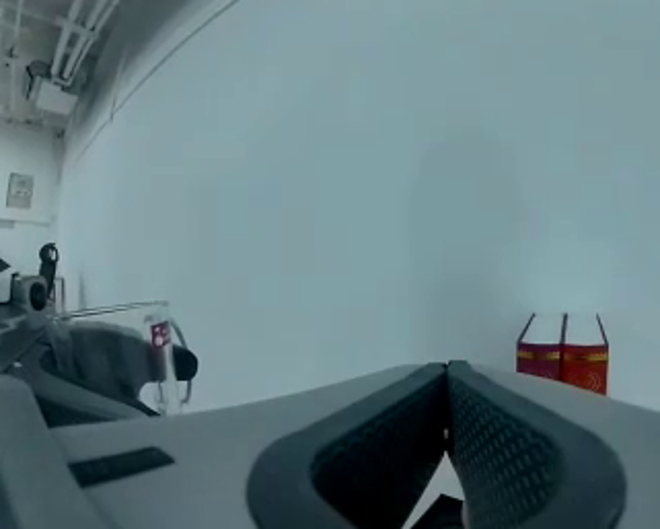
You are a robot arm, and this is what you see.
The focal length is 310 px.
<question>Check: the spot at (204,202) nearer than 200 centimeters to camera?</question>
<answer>Yes</answer>
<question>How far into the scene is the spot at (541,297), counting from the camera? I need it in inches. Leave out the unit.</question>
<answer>16.0</answer>
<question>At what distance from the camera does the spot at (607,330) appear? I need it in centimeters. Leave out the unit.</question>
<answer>33.9</answer>
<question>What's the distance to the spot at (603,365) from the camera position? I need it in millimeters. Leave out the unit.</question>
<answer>233</answer>
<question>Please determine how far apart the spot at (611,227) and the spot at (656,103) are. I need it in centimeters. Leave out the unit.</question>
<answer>22.1</answer>
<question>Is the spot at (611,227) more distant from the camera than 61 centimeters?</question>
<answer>No</answer>
